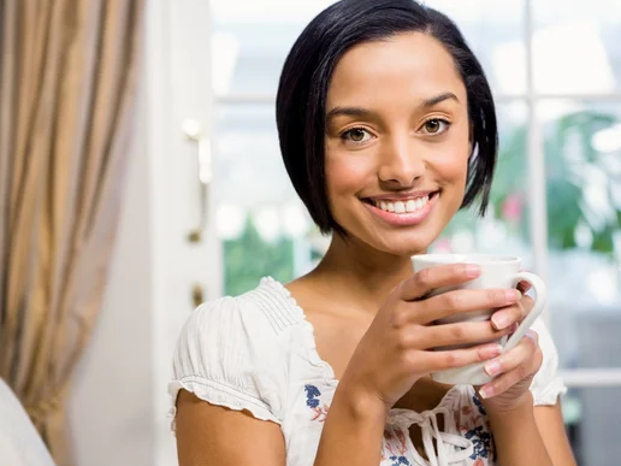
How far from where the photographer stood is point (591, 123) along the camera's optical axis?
2206 millimetres

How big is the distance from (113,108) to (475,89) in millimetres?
1134

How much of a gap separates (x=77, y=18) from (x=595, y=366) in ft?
5.10

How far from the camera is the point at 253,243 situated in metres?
2.18

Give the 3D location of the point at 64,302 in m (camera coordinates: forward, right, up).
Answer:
(1.93, -0.57, -0.16)

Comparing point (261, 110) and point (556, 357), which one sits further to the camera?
point (261, 110)

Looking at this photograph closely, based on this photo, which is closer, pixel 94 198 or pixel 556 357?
pixel 556 357

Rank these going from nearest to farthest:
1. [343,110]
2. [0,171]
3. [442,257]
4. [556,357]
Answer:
[442,257]
[343,110]
[556,357]
[0,171]

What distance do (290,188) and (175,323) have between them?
0.45 metres

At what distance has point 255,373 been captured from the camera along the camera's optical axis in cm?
97

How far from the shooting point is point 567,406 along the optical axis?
2213 mm

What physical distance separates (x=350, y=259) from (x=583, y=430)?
4.52 feet

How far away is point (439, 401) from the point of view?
1043mm

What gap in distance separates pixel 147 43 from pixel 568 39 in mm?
1082

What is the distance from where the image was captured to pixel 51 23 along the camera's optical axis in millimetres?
1923

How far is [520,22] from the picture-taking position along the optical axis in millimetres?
2179

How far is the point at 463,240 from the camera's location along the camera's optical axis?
2154 mm

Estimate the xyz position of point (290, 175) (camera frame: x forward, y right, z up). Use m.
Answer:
(1.05, -0.02, 0.07)

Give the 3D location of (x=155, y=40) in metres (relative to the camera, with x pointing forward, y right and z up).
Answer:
(2.06, -0.38, 0.47)

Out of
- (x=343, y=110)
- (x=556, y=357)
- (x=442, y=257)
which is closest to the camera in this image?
(x=442, y=257)

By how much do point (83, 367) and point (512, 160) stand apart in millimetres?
1188

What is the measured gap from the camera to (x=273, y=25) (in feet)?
7.15
